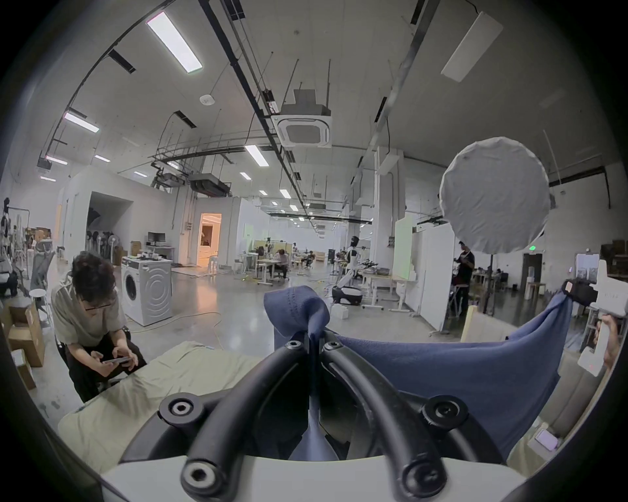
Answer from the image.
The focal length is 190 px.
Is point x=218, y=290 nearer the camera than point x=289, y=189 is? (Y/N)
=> Y
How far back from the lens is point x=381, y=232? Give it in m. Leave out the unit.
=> 6.02
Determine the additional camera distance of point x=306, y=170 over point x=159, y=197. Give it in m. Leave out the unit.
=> 2.67
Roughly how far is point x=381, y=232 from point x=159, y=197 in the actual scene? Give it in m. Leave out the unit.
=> 8.74
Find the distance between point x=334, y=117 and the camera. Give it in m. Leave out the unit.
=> 4.77
